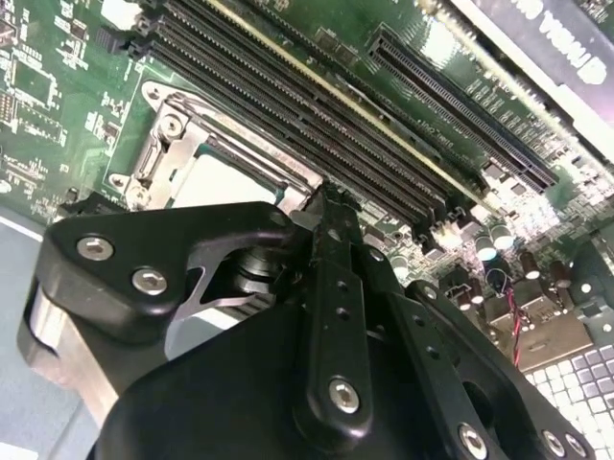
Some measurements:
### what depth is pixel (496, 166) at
0.153 m

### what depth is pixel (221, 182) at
0.169 m

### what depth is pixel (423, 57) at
0.131 m

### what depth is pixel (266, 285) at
0.109 m

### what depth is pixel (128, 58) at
0.146 m

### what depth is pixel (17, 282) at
0.195 m

